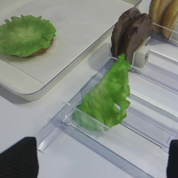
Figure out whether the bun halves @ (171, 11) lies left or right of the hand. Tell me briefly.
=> Easy: right.
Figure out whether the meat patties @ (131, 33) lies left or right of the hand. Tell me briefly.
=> Easy: right.
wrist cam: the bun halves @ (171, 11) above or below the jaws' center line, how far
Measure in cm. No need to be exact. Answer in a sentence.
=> It's 7 centimeters up.
